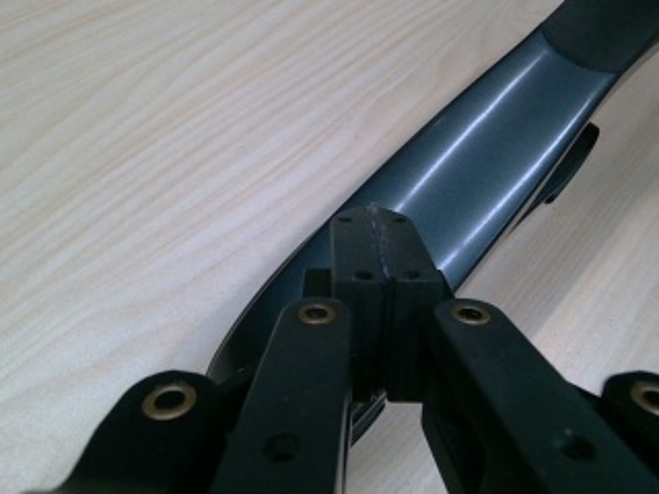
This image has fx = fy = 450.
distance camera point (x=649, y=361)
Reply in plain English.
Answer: Relative to the camera, point (x=649, y=361) sits at a depth of 183 mm.
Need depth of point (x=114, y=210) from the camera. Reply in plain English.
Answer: The camera sees point (x=114, y=210) at a depth of 193 mm.
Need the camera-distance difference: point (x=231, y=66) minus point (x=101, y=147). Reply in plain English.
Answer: Behind point (x=101, y=147), at a greater camera distance, sits point (x=231, y=66), by 33 mm.
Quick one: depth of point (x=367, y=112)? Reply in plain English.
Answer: The distance between the lens and point (x=367, y=112) is 235 mm.
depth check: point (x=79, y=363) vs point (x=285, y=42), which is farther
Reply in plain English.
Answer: Between point (x=79, y=363) and point (x=285, y=42), the more distant from the lens is point (x=285, y=42).
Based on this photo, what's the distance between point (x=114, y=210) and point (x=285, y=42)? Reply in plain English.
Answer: The distance from point (x=114, y=210) to point (x=285, y=42) is 137 mm.
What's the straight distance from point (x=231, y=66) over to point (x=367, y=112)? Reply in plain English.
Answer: Between point (x=231, y=66) and point (x=367, y=112), the distance is 78 mm.
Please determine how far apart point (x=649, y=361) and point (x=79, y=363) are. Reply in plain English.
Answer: From point (x=649, y=361) to point (x=79, y=363) it is 225 mm.
